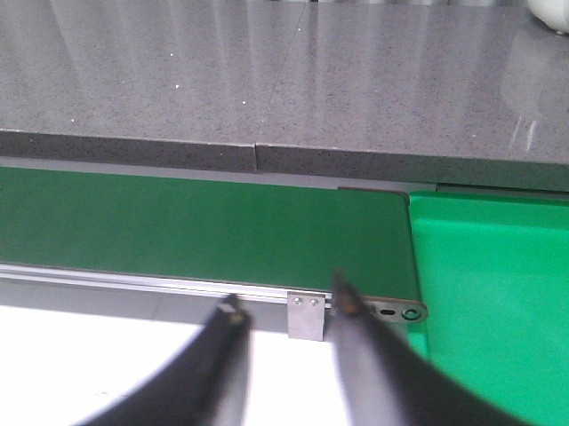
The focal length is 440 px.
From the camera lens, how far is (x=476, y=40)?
796 millimetres

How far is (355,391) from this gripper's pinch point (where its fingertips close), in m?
0.03

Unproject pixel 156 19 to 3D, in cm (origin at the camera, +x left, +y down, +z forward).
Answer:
(25.7, -37.5, 90.4)

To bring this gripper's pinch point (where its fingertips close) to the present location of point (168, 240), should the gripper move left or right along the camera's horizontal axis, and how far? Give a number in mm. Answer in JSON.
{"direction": "left", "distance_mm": 115}

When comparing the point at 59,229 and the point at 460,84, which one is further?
the point at 460,84

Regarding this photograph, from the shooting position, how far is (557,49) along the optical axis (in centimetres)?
76.1

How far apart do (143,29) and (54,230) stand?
0.55 meters

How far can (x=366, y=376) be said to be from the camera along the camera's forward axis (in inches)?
4.60

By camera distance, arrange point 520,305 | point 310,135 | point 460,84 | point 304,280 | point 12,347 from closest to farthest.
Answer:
point 304,280 < point 12,347 < point 520,305 < point 310,135 < point 460,84

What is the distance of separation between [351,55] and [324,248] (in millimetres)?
444

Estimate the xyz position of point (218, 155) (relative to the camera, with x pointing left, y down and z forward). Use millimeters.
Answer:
(78, -58, 540)

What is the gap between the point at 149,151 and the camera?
21.58 inches

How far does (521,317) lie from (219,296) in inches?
11.86

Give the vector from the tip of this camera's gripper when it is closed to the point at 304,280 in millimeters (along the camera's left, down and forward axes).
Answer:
(-17, 38, 277)

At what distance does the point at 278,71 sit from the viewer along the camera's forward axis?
2.294ft

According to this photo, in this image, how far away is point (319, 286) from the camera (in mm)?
389

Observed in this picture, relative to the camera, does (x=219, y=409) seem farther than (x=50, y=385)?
No

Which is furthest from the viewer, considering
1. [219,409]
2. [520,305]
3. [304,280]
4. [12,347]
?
[520,305]

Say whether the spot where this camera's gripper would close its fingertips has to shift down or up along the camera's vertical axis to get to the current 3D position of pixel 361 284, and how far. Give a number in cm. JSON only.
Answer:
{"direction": "down", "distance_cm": 4.1}

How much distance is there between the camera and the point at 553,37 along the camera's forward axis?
80.5cm

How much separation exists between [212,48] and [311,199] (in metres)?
0.43

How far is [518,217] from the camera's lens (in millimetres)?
537

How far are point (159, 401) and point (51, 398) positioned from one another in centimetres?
38.5

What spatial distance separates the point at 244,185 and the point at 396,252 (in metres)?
0.18

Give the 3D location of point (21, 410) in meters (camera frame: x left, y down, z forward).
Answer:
(0.223, 0.179, 0.378)

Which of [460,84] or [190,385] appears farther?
[460,84]

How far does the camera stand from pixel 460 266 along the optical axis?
49.7 cm
